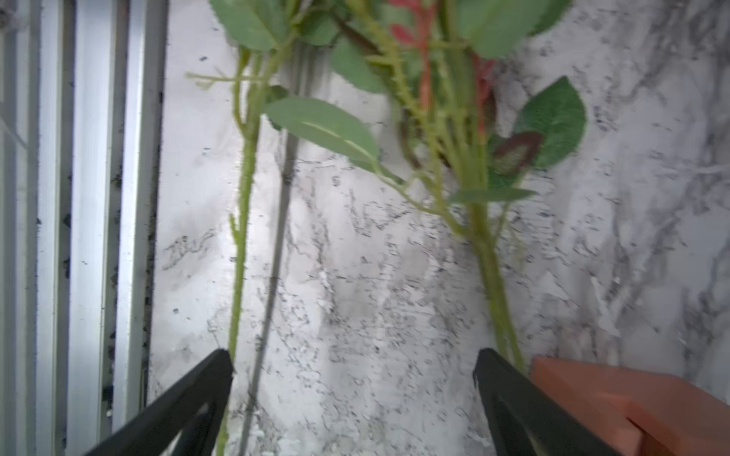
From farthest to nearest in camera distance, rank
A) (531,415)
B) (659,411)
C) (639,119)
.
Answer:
(639,119) > (659,411) > (531,415)

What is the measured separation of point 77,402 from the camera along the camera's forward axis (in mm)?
172

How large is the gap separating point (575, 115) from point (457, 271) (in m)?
0.110

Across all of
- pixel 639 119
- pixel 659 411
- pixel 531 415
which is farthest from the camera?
pixel 639 119

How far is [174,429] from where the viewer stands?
0.067 m

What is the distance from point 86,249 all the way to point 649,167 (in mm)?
373

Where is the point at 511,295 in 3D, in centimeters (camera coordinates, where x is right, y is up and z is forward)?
(10.8, -4.8, 17.7)

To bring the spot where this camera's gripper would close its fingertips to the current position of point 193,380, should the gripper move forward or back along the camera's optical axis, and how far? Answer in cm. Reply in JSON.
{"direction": "back", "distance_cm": 1.9}

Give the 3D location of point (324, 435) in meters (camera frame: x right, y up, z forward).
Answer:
(-0.023, -0.143, 0.182)

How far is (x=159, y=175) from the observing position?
0.160 metres

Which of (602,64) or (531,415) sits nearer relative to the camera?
(531,415)

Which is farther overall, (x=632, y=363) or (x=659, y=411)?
(x=632, y=363)

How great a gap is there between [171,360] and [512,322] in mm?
235

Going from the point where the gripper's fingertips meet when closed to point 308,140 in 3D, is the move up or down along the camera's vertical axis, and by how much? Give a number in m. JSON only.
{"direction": "up", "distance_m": 0.085}

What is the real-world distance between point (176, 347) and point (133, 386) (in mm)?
40

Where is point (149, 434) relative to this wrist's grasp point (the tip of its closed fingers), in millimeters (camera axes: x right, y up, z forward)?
(-49, 4, -35)

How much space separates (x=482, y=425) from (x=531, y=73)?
22.9 centimetres

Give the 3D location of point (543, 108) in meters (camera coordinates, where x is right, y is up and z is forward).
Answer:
(0.115, 0.065, 0.157)

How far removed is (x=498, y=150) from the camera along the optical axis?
155 millimetres

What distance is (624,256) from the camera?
17.8 centimetres

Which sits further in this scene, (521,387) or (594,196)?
(594,196)

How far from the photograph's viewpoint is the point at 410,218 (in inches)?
6.62

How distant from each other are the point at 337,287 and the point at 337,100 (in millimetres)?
112

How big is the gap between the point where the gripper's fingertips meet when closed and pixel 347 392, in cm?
10.5

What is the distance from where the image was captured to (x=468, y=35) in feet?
0.313

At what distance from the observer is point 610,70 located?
16.4 centimetres

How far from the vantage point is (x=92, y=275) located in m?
0.163
